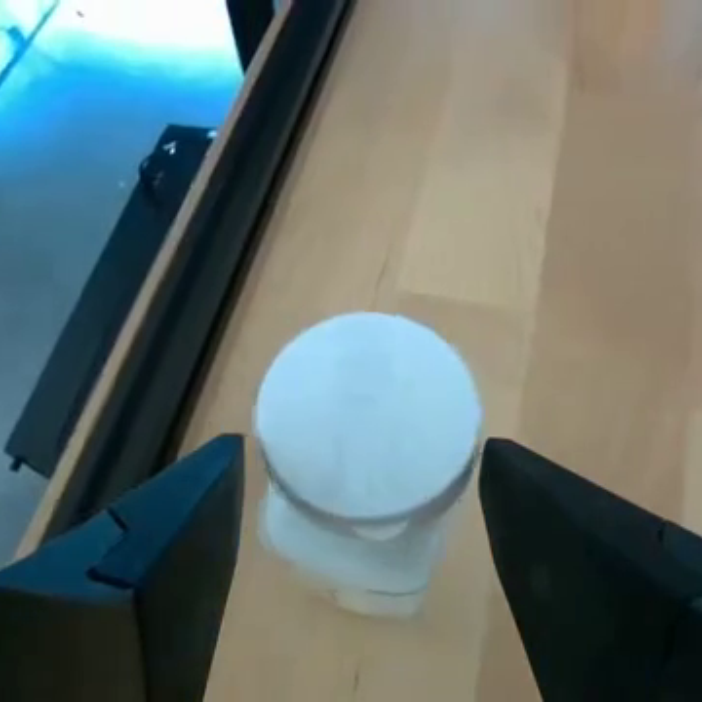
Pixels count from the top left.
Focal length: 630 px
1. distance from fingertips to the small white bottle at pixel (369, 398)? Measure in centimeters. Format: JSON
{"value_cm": 1.5}
